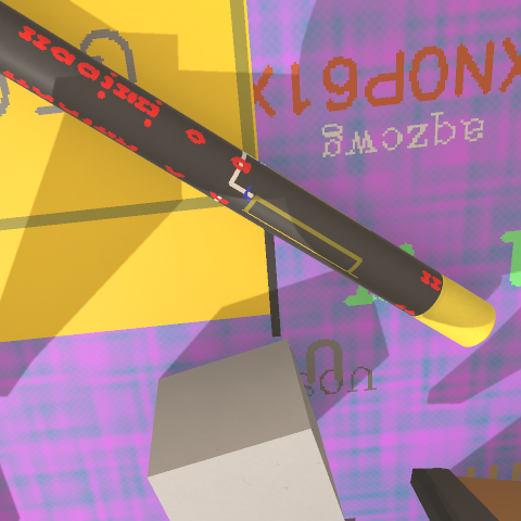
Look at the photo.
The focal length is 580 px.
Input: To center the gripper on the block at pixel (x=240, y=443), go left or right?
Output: right
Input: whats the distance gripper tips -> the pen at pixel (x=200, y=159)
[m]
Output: 0.067
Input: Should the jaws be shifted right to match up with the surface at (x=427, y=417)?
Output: yes
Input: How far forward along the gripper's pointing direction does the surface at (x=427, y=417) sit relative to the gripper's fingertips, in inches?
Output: 0.6
